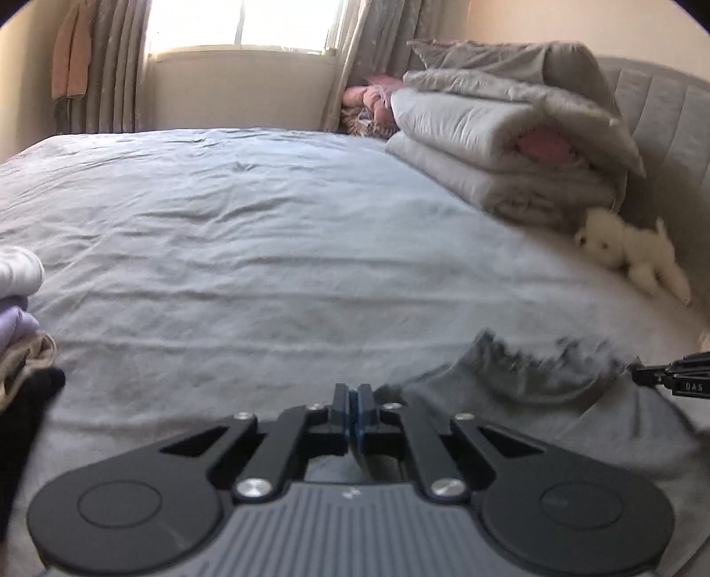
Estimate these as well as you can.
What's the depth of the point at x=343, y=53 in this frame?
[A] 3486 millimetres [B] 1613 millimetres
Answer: B
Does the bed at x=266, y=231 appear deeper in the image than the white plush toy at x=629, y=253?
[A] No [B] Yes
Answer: A
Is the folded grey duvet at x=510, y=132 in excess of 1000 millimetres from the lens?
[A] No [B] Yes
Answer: A
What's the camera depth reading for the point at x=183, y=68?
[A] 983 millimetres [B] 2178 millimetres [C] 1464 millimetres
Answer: C
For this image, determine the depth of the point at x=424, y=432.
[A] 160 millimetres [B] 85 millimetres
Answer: B
